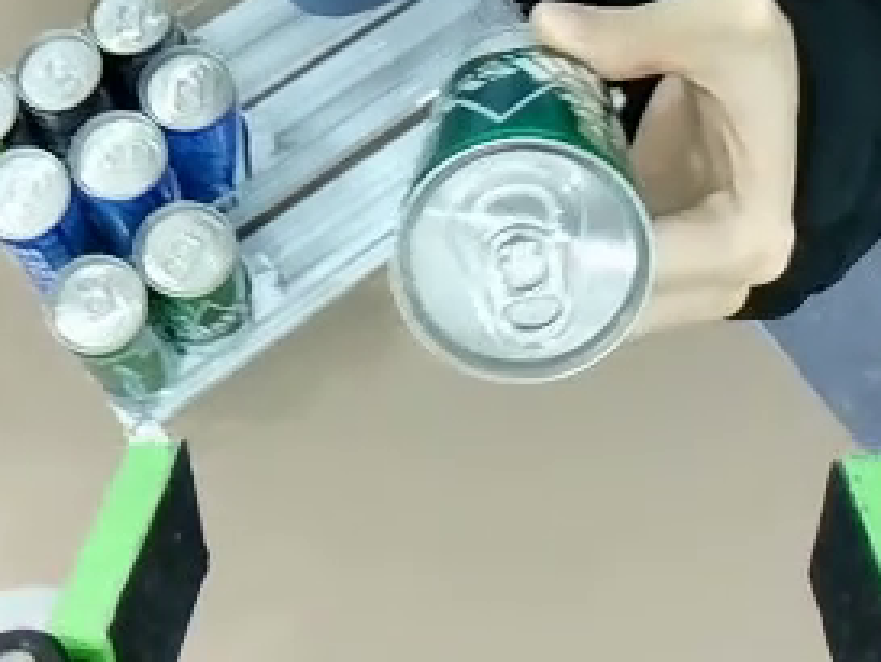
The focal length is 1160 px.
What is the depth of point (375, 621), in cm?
64.5
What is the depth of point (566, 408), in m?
0.708
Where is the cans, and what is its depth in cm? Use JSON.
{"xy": [95, 175], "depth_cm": 58.9}
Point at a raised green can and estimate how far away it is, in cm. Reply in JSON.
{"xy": [524, 217], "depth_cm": 21.7}
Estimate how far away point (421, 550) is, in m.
0.664
